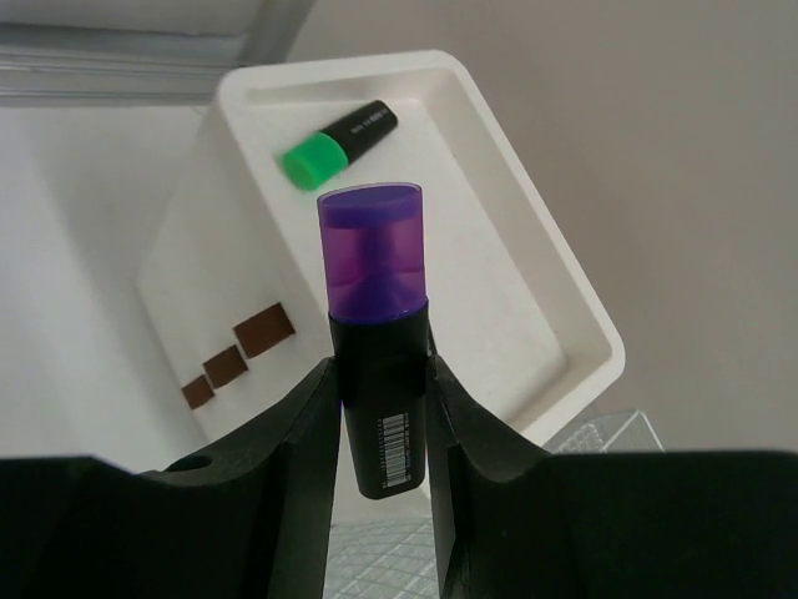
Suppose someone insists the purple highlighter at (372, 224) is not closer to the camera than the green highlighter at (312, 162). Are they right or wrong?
wrong
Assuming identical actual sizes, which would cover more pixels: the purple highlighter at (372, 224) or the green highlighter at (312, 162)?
the purple highlighter
